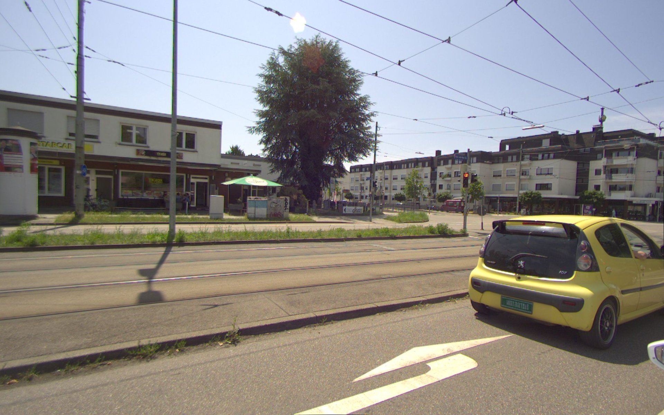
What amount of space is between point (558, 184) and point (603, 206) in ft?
25.8

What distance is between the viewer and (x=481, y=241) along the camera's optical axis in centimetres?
491

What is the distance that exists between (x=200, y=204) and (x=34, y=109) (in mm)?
11745

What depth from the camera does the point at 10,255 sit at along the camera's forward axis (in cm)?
744

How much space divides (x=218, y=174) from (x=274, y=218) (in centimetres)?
1057

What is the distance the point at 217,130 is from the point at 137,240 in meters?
19.2

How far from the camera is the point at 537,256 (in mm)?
4210

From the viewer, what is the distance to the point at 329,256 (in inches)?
338

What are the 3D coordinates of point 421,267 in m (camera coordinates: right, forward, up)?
(1.98, 7.80, -1.26)

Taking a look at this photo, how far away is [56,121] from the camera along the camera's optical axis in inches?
857

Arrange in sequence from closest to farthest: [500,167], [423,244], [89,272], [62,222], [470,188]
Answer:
[89,272]
[423,244]
[62,222]
[470,188]
[500,167]

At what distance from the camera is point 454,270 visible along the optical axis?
7.60m

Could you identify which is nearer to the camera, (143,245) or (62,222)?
(143,245)

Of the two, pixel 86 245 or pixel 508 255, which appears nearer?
pixel 508 255

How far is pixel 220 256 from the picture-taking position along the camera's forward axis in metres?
8.25

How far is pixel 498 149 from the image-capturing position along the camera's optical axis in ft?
236

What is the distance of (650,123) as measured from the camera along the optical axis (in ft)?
52.2

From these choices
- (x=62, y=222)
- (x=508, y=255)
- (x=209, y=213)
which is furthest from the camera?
(x=209, y=213)

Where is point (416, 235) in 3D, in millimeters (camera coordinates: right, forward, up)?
(3529, 14614, -1056)

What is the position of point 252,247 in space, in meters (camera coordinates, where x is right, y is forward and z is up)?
(-2.34, 9.72, -1.01)

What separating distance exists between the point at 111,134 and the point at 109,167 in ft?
11.6

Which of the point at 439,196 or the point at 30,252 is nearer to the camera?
the point at 30,252

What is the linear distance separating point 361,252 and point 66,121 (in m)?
23.0
